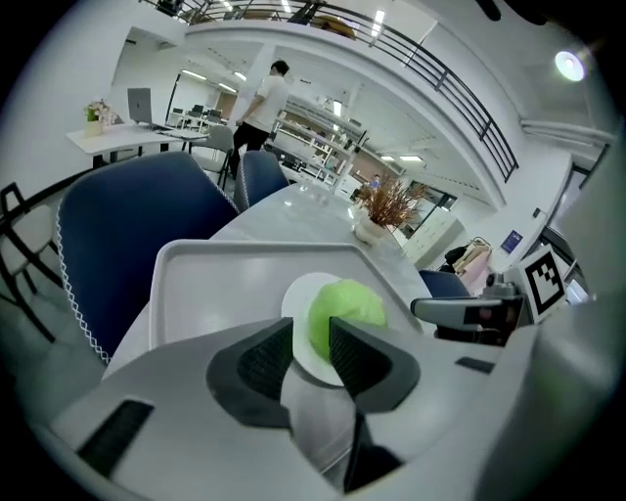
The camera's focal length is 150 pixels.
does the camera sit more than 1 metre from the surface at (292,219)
no
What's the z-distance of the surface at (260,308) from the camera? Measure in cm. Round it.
16
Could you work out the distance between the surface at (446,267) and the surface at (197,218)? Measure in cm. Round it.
369
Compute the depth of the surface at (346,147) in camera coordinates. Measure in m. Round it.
2.03
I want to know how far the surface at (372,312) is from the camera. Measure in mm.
145
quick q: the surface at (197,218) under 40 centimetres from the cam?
yes
